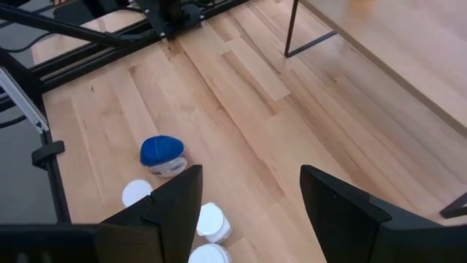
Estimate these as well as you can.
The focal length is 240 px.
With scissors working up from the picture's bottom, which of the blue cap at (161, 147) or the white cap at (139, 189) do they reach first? the white cap
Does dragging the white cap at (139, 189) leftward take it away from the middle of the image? yes
